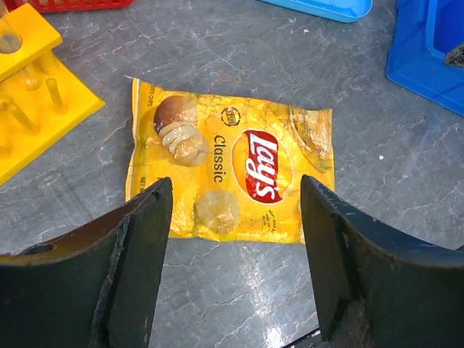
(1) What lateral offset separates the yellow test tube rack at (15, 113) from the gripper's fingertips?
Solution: Roughly 17.8 cm to the left.
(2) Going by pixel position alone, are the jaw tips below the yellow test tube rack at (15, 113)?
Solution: Yes.
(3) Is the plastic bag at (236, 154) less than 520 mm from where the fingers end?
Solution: Yes.
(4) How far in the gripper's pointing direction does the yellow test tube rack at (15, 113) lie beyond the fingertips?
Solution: Something like 11.1 cm.
